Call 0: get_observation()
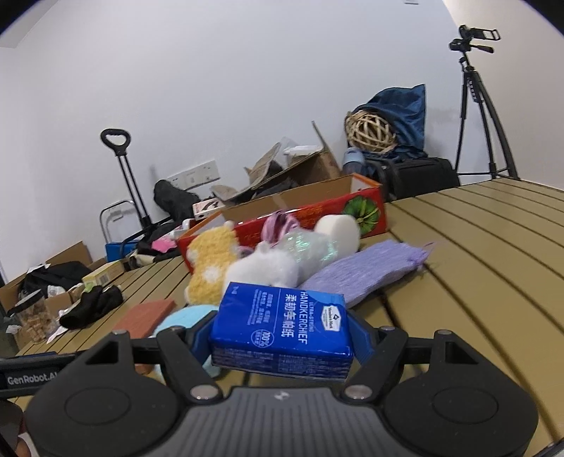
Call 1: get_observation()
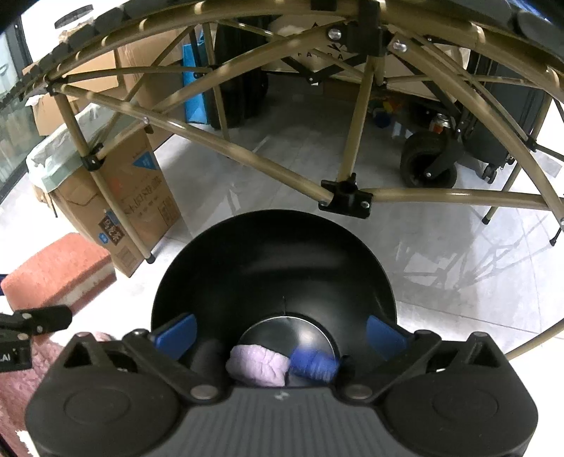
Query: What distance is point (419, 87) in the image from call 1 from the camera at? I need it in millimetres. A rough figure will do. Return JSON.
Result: {"result_mm": 481}
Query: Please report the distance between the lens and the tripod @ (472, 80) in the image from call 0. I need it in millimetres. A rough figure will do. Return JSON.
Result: {"result_mm": 625}
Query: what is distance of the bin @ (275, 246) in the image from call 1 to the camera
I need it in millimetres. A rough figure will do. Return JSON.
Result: {"result_mm": 312}
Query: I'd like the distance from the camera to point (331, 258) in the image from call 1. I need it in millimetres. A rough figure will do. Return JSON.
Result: {"result_mm": 294}
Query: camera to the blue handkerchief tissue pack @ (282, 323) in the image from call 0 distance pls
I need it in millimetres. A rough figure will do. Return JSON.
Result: {"result_mm": 117}
